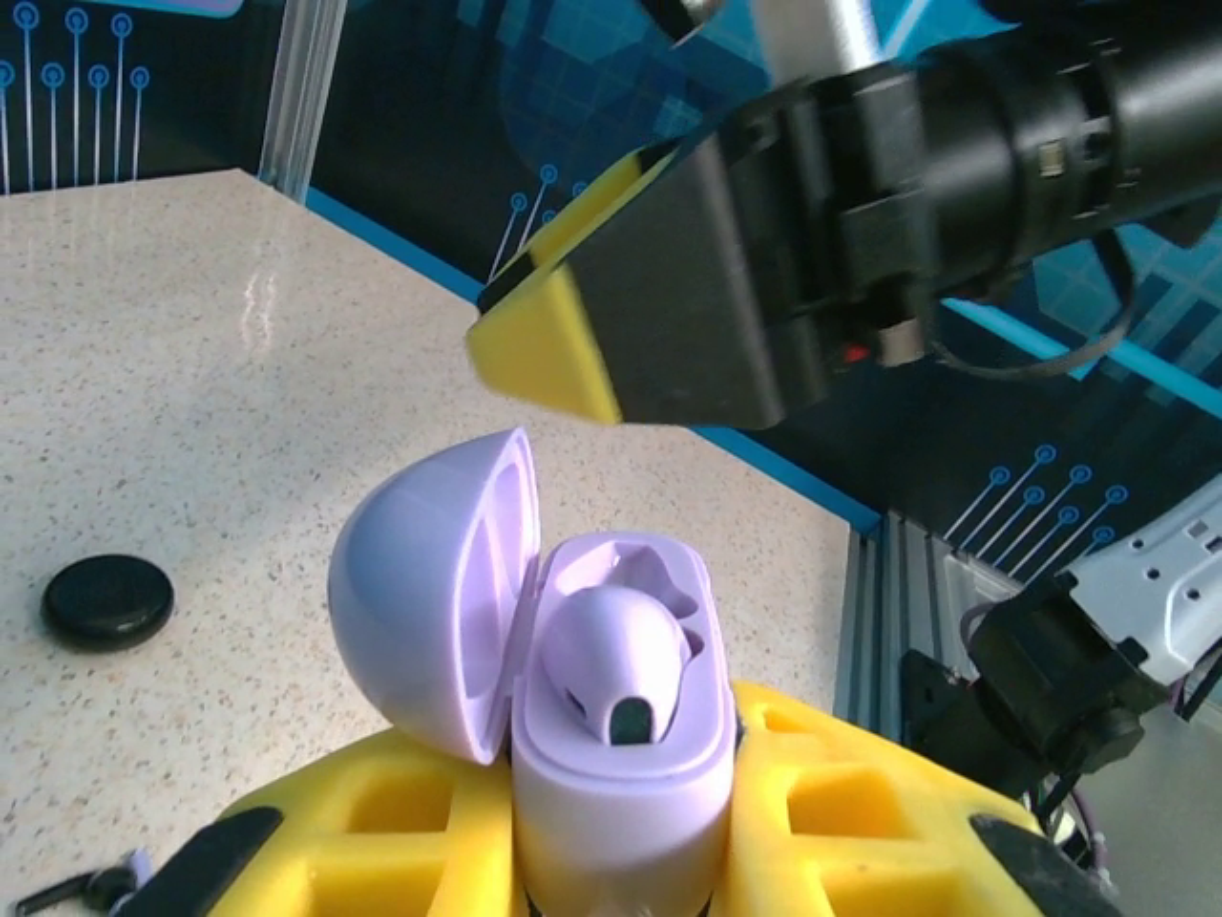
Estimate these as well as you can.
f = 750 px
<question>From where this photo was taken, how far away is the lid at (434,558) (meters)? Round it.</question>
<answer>About 0.07 m from the camera.</answer>
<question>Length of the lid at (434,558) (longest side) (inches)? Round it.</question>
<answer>I'd guess 1 in.</answer>
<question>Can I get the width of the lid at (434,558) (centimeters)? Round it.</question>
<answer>Best guess: 2 cm.</answer>
